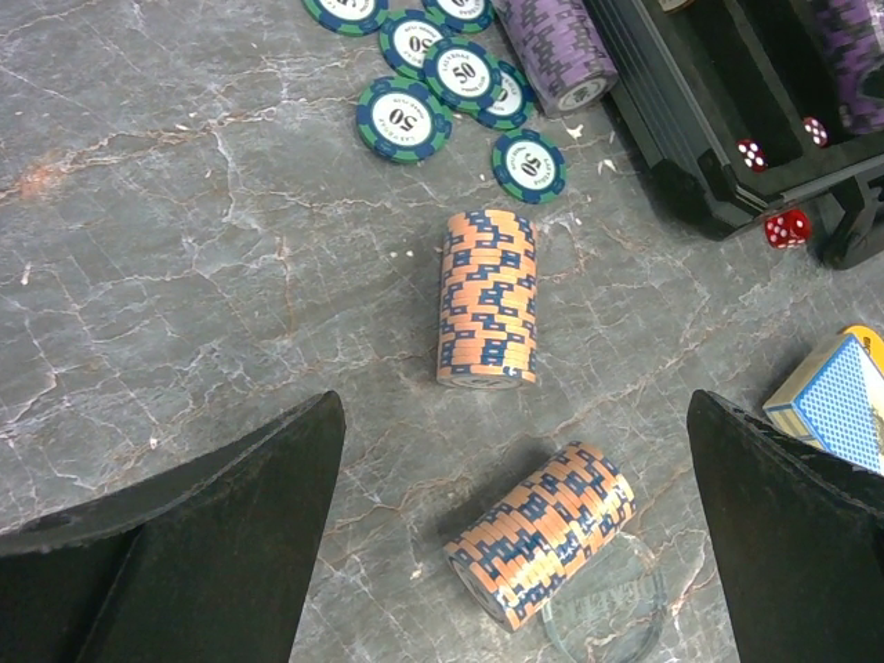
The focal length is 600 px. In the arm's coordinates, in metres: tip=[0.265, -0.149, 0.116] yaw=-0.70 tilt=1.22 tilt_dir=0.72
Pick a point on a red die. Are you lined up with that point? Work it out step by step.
Red die: at (796, 235)
Going straight down, the gripper lands at: (418, 453)
Gap right in the picture ≈ 0.210 m
Gap up in the picture ≈ 0.128 m
Picture right, in the arm's axes = (cos(yaw), sin(yaw)) = (cos(-0.70), sin(-0.70)) = (0.765, -0.644)
Picture up, in the arm's axes = (-sin(yaw), cos(yaw)) = (0.644, 0.765)
Move = gap right × picture right + gap up × picture up = 0.210 × (0.765, -0.644) + 0.128 × (0.644, 0.765) = (0.243, -0.037) m
Goal = tip + move = (0.265, -0.149) + (0.243, -0.037) = (0.508, -0.186) m
Length of the move = √(0.243² + (-0.037)²) = 0.246 m
Lined up (within 0.02 m)? 0.246 ≥ 0.02, so no
